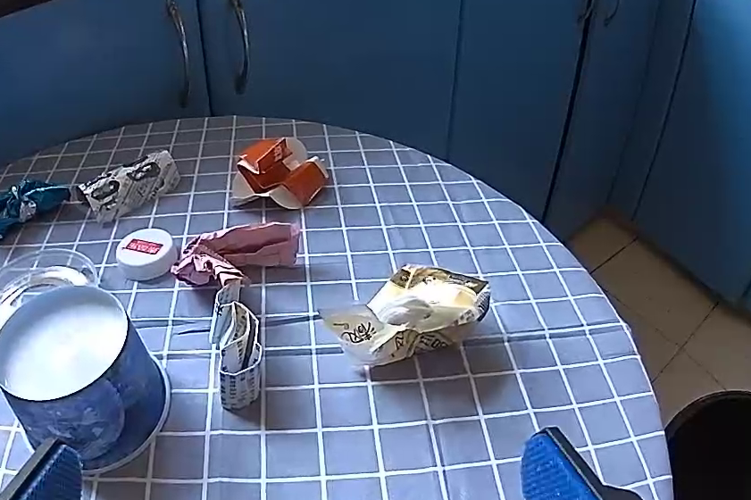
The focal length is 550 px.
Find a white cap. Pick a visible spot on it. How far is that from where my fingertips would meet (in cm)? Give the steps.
Where the fingertips would meet: pixel (304, 432), depth ≈ 12.9 cm
White cap: pixel (146, 253), depth ≈ 33.8 cm
Forward = object depth - fingertip depth = 33.8 - 12.9 = 20.9 cm
Right of the fingertips ≈ -9.9 cm
Down from the fingertips ≈ -5.4 cm
Distance = √(forward² + right² + down²) = √(20.9² + (-9.9)² + (-5.4)²) = 23.7 cm
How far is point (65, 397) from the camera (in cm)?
21.1
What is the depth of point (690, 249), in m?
1.132
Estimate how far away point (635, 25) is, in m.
0.910
